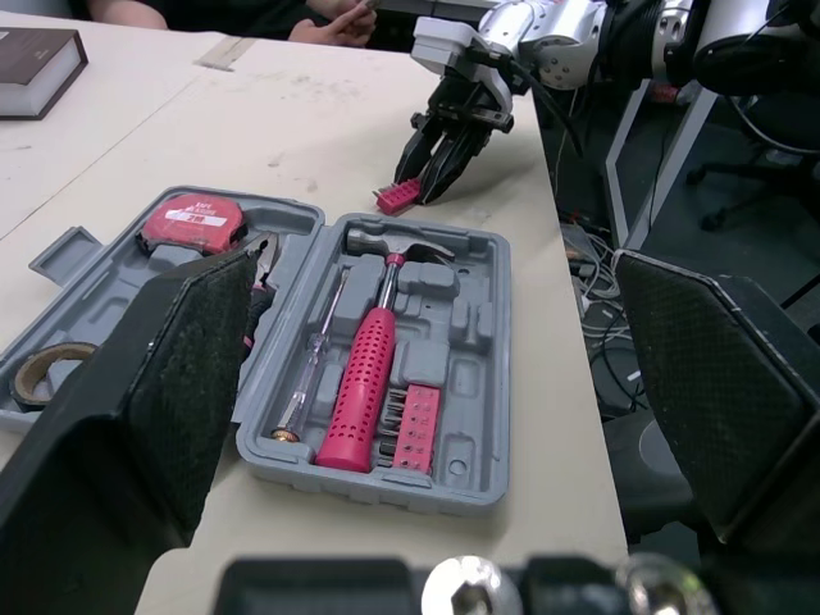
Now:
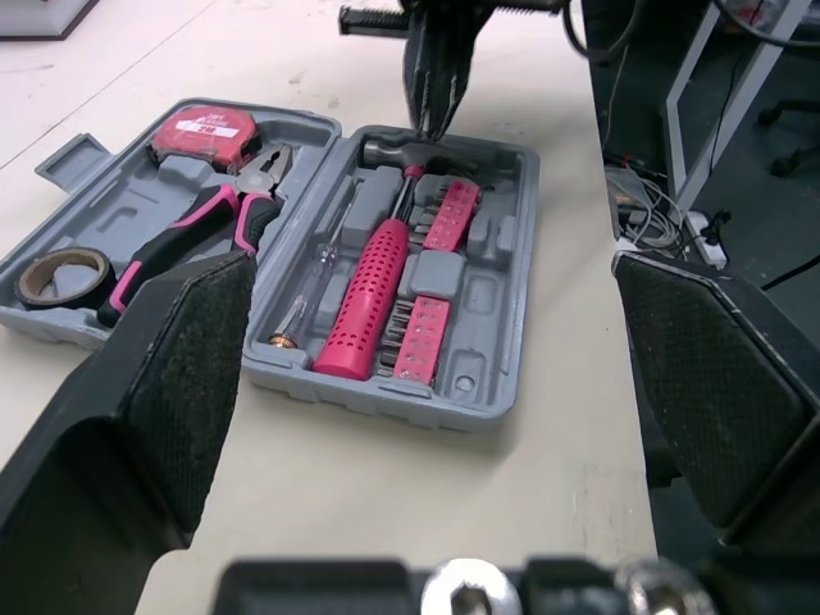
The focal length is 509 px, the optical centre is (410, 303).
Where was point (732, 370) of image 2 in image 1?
on the gripper
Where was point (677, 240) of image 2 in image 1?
hidden
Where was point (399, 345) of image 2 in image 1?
[395, 434]
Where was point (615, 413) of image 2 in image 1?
[594, 489]
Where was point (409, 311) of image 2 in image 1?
[402, 400]
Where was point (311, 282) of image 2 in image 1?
[308, 373]
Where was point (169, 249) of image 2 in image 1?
hidden
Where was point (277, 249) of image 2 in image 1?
[273, 341]
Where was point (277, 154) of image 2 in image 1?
[265, 243]
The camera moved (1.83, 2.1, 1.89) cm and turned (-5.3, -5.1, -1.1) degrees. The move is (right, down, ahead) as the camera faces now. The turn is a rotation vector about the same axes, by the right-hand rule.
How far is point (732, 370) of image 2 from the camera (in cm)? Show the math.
Same point in image 1: it moves with the camera, so can't triangulate
Estimated depth ~ 6.6 cm
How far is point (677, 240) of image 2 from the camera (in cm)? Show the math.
Same point in image 1: hidden, so can't triangulate
Estimated depth ~ 143.0 cm
